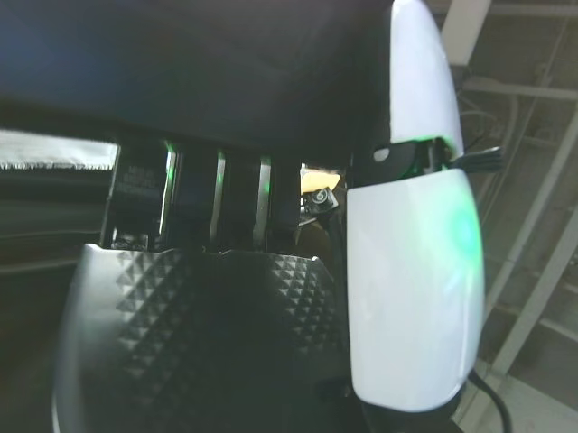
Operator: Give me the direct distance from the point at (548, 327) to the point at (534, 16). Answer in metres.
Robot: Close to 1.984 m.
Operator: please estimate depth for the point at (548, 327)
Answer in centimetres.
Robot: 208.3 cm, roughly.
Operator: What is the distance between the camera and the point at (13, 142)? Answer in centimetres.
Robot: It's about 30.4 cm away.
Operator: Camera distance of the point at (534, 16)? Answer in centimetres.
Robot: 155.9 cm.
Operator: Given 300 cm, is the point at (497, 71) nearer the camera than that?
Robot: Yes.
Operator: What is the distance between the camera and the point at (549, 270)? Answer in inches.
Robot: That's 72.6 in.
